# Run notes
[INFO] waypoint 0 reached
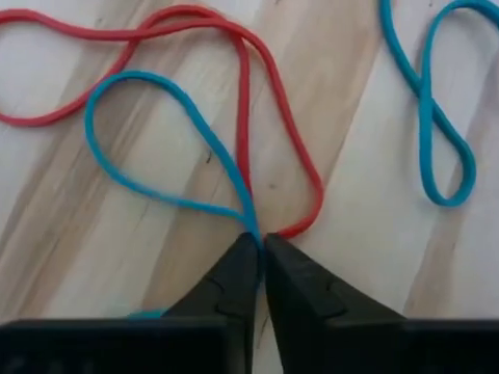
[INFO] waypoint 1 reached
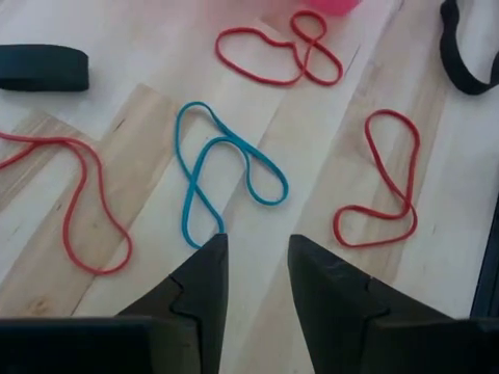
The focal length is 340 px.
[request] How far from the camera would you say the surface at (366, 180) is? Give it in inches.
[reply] ~9.6 inches.
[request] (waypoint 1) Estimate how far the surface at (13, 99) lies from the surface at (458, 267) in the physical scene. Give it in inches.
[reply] ~12.4 inches.
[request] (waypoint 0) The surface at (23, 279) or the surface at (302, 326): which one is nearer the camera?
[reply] The surface at (302, 326).
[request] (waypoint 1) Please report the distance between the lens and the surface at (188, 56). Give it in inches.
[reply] ~9.0 inches.
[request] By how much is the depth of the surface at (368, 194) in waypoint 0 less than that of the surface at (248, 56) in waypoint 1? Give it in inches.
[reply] 5.1 inches.
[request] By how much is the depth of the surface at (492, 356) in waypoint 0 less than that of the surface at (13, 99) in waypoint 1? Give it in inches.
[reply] 6.0 inches.
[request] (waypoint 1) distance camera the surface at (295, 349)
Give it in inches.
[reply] ~8.0 inches.
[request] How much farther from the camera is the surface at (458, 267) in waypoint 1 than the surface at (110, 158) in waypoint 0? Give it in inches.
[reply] 5.9 inches.
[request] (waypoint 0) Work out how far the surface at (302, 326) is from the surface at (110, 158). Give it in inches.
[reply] ~2.8 inches.
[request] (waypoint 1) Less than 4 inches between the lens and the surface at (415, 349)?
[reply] Yes.
